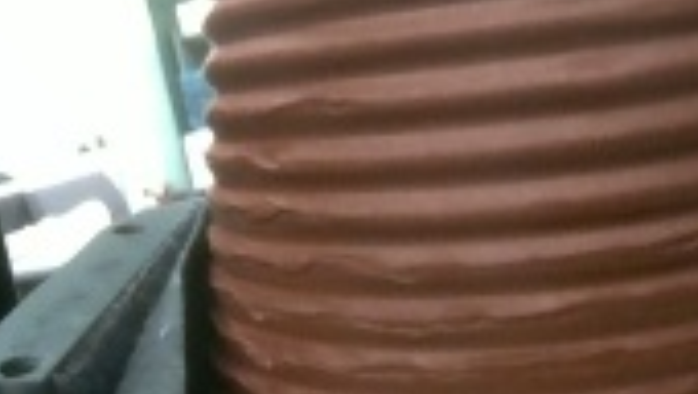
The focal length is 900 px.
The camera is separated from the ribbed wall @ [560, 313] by 61 millimetres.
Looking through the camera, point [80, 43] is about 4211 millimetres away.
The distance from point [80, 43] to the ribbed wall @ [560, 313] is 4380 millimetres.
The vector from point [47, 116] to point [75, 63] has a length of 306 millimetres.
